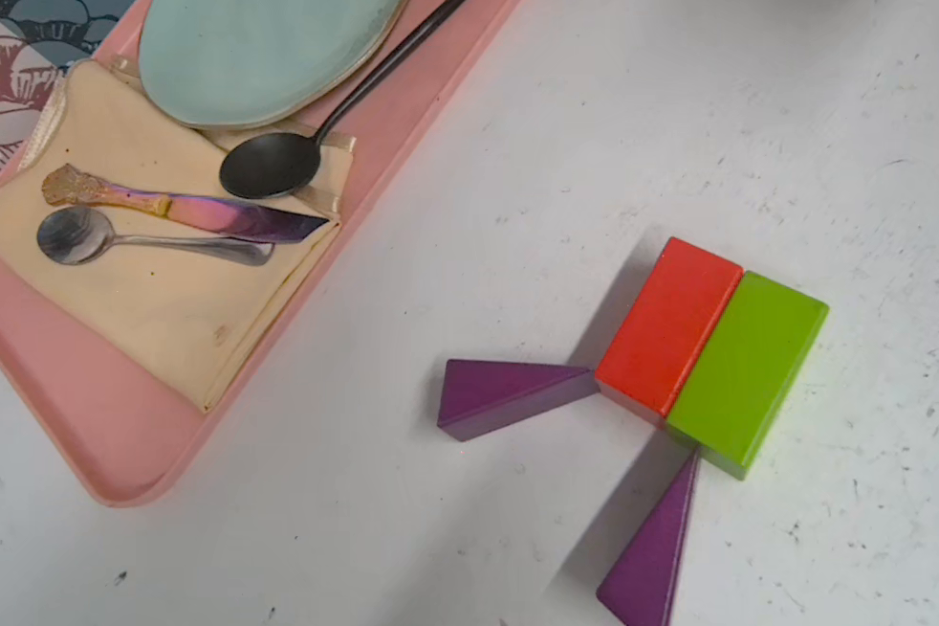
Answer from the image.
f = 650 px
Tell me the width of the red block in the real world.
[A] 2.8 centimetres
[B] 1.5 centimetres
A
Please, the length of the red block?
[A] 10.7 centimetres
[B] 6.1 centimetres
B
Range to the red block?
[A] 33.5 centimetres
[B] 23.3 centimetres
B
